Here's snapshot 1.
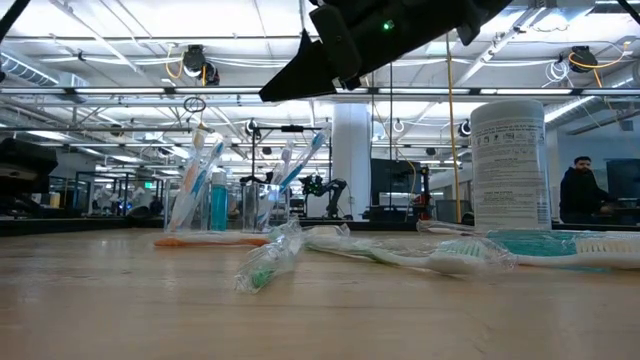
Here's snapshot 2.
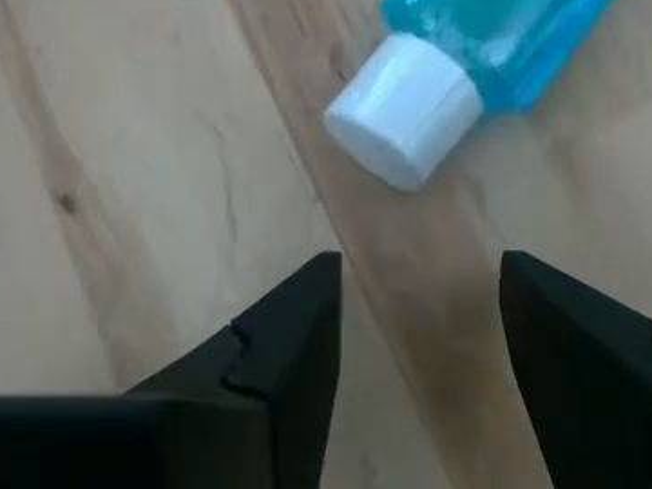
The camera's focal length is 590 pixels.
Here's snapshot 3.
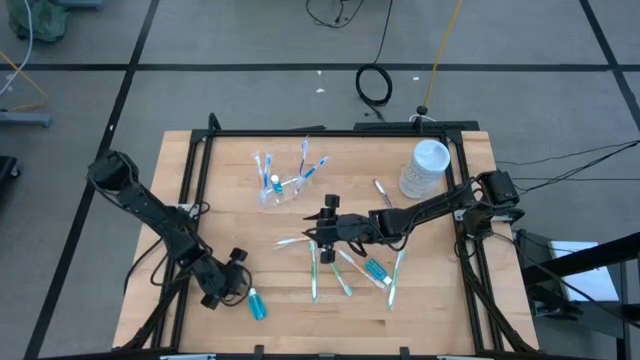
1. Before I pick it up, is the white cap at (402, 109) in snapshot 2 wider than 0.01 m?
Yep.
